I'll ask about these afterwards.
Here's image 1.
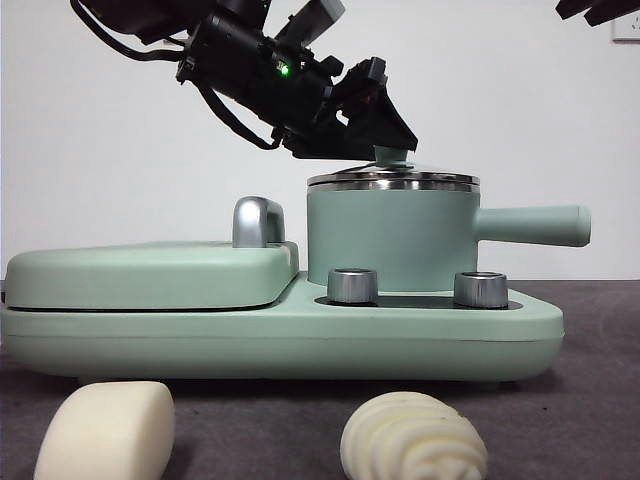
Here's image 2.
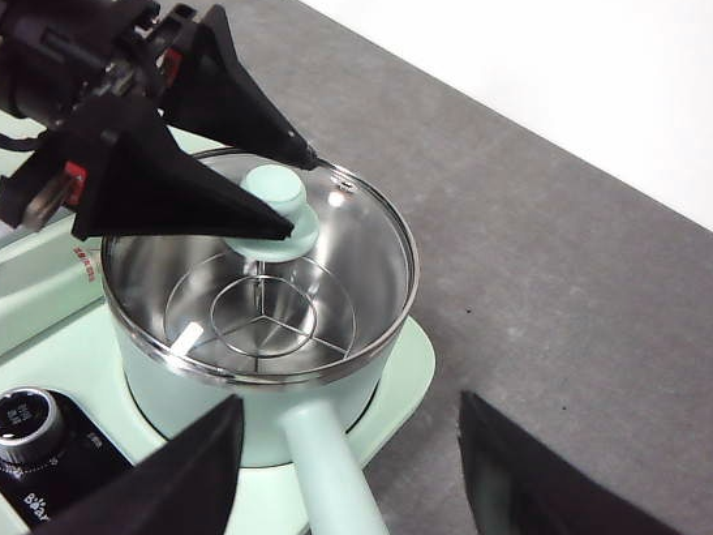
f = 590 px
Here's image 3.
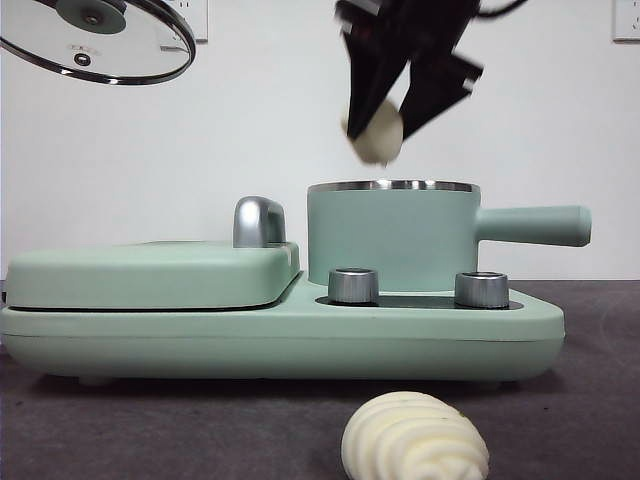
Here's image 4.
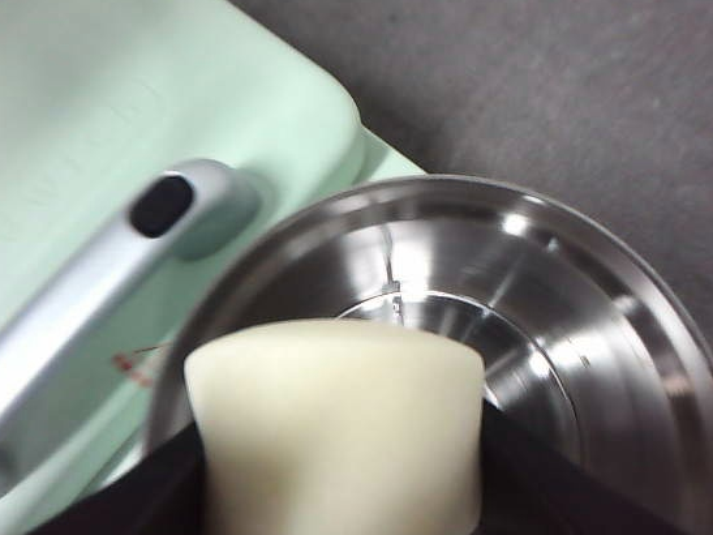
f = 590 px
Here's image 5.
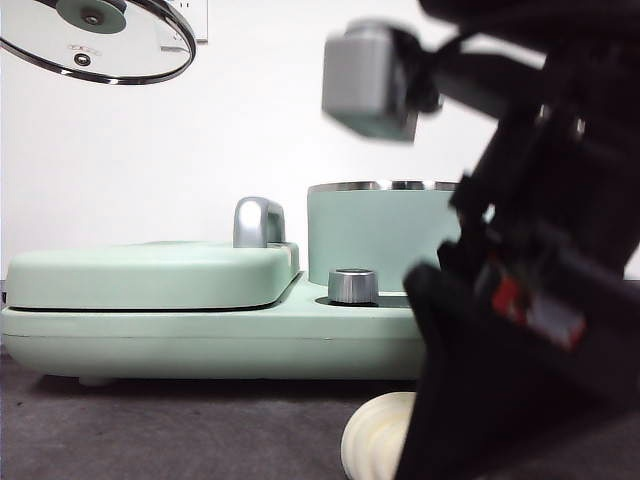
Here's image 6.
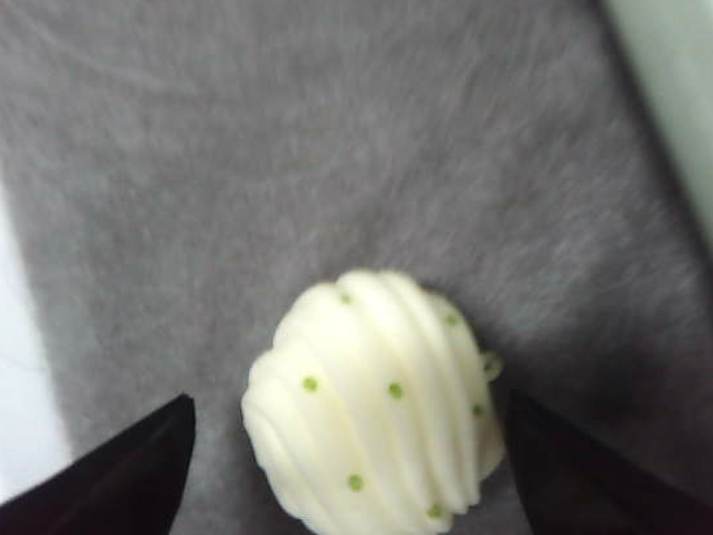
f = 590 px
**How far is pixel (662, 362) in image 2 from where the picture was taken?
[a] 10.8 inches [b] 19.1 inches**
[b] 19.1 inches

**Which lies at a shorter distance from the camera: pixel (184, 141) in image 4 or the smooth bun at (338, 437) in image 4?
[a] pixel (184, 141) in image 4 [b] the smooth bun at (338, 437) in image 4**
[b] the smooth bun at (338, 437) in image 4

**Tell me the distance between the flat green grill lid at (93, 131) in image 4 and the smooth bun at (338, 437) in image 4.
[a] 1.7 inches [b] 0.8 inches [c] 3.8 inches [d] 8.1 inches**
[d] 8.1 inches

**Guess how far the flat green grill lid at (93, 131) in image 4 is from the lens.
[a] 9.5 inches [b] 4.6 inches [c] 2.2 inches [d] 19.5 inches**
[a] 9.5 inches

